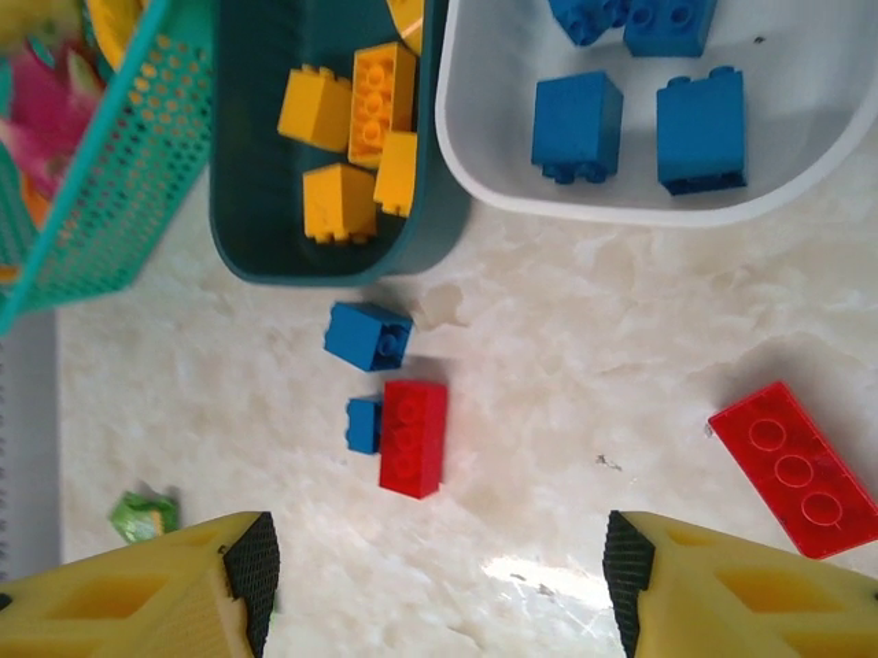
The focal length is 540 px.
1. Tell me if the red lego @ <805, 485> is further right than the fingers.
yes
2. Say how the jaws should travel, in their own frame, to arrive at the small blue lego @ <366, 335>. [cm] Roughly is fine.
It's 4 centimetres left, 6 centimetres down and 21 centimetres forward in the gripper's frame.
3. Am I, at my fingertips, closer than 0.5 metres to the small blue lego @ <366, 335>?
yes
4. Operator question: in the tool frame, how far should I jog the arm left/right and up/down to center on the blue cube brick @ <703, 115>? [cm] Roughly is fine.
Shift 10 centimetres right and 6 centimetres up.
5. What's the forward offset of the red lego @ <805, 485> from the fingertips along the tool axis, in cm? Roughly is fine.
Still 9 centimetres.
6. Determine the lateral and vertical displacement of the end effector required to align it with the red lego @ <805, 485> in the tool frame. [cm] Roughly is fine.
The alignment correction needed for the red lego @ <805, 485> in the gripper frame is 14 centimetres right and 7 centimetres down.
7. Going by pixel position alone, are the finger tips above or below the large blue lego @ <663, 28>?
The finger tips appear below the large blue lego @ <663, 28> in the image.
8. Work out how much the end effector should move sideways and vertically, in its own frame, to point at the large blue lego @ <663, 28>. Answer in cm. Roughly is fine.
The sideways and vertical offset from the gripper's axis to the large blue lego @ <663, 28> is 10 centimetres right and 9 centimetres up.
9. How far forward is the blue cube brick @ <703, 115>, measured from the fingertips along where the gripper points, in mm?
159 millimetres along the approach axis.
